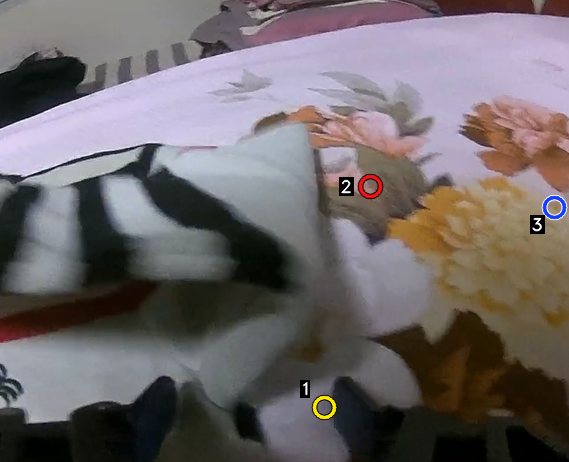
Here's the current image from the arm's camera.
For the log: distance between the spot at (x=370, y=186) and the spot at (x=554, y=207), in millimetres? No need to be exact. 110
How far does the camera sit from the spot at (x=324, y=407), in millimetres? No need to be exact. 154
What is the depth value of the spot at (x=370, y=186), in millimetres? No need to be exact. 253
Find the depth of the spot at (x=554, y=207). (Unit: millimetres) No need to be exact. 221
